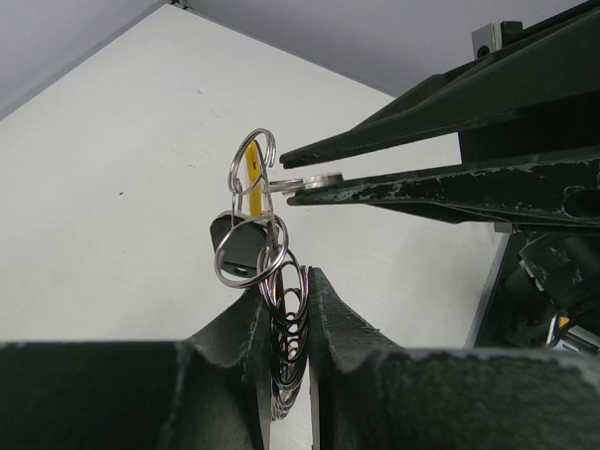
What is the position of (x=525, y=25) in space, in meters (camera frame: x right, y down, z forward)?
(0.310, -0.274, 0.534)

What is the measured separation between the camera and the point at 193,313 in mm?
438

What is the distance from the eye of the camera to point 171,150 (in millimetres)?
555

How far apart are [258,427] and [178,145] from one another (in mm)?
539

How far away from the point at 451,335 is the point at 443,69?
0.428m

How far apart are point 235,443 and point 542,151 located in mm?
105

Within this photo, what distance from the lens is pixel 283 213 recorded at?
51.4cm

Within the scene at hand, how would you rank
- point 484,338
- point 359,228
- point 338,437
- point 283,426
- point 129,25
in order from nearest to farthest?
1. point 338,437
2. point 283,426
3. point 484,338
4. point 359,228
5. point 129,25

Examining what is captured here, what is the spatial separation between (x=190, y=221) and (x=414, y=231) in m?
0.292

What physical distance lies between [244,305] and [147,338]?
0.367 m

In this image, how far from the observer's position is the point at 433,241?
508 millimetres

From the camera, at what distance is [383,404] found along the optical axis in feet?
0.119

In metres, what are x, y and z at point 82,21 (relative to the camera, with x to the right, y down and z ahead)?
(-0.361, -0.338, 0.638)

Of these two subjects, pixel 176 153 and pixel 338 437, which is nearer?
pixel 338 437

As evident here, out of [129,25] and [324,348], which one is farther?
[129,25]

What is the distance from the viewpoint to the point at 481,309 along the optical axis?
46.6cm

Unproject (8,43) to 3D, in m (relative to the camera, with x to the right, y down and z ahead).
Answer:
(-0.422, -0.263, 0.554)

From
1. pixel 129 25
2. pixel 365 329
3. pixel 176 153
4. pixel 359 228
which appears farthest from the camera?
pixel 129 25

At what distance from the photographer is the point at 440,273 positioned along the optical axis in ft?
1.593

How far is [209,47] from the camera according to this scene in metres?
0.678

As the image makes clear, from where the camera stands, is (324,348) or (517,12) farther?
(517,12)

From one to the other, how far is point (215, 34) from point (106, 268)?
0.470 metres

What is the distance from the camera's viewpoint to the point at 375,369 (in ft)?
0.127
